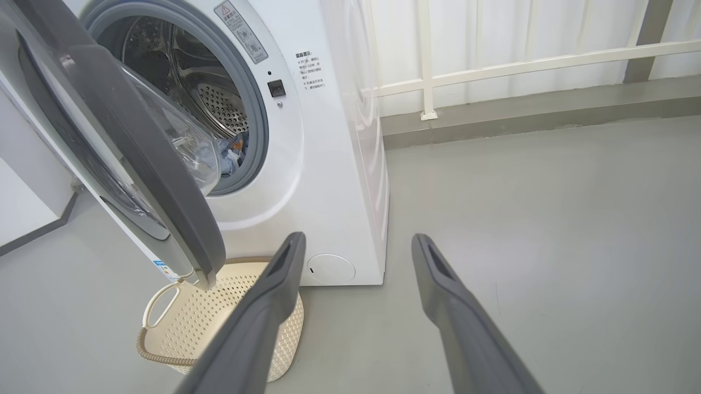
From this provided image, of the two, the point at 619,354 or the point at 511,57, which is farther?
the point at 511,57

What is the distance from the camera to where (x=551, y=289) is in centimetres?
49.0

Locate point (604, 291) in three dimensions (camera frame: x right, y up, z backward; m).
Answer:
(0.447, -0.165, -0.461)

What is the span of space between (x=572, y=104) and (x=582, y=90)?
0.18 m

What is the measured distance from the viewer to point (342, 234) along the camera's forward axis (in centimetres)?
48.8

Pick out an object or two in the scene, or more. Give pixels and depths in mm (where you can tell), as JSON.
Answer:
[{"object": "drum", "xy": [218, 103]}, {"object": "clothes", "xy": [233, 156], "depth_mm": 508}]

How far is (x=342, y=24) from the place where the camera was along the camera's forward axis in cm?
38.2

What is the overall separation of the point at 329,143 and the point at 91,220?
4.376 ft

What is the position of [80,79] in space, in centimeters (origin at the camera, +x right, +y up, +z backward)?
(-16.6, 7.3, -15.2)

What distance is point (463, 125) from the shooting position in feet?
3.39

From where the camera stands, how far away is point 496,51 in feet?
3.30

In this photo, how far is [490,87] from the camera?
3.648 feet

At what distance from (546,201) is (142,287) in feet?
3.75

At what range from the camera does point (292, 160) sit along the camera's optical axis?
0.43 metres

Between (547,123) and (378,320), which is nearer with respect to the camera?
(378,320)

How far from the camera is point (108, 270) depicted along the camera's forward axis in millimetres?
858

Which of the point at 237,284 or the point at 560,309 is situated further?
the point at 237,284

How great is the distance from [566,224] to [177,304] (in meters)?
0.87
